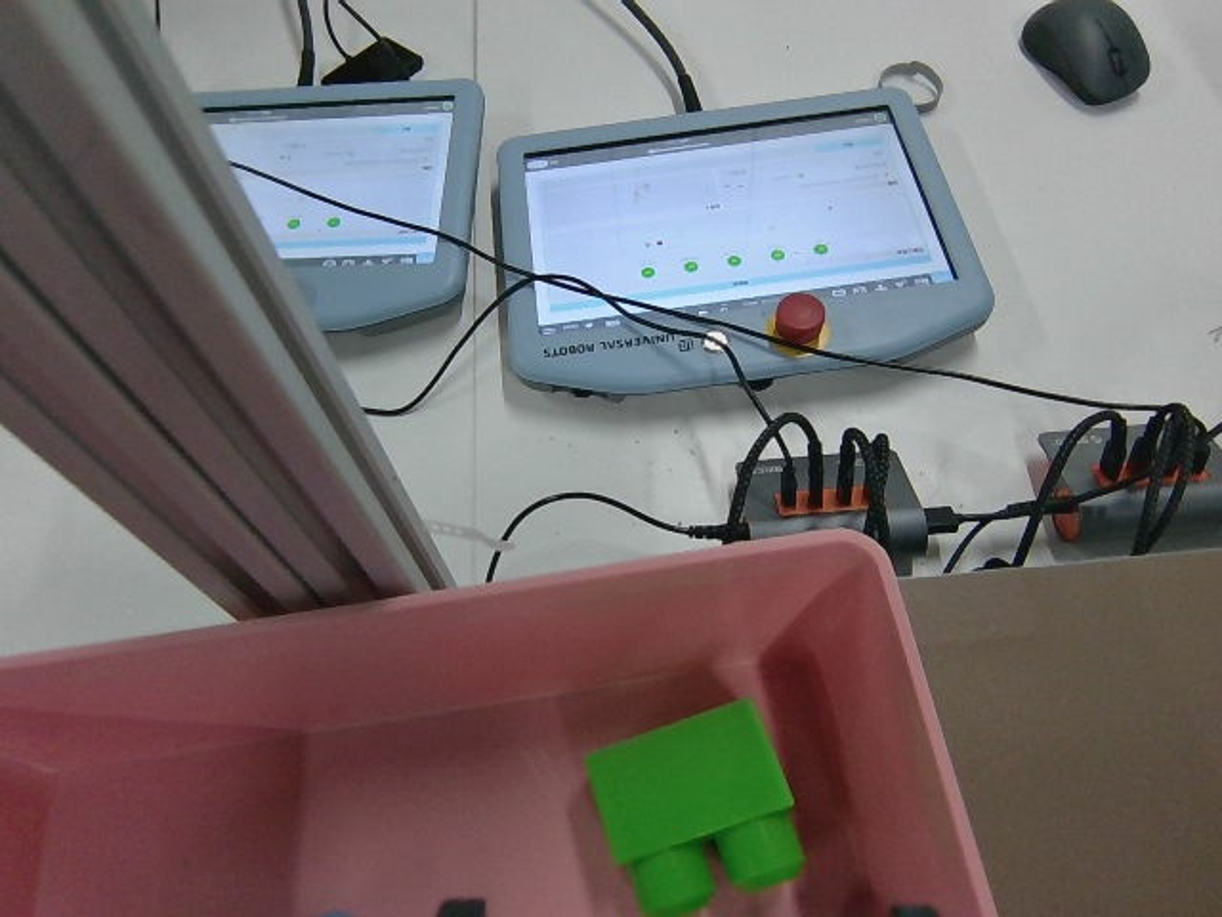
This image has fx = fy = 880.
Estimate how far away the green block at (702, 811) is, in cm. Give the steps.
Real size ~ 6.4 cm
Endpoints: (608, 844), (786, 782)
Size in the image = sqrt((786 - 608)**2 + (844 - 782)**2) = 188 px
Depth = focal length * real size / size in the image = 880 * 6.4 / 188 = 30.0 cm
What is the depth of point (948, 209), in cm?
57.9
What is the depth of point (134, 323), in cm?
16.2
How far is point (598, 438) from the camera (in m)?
0.546
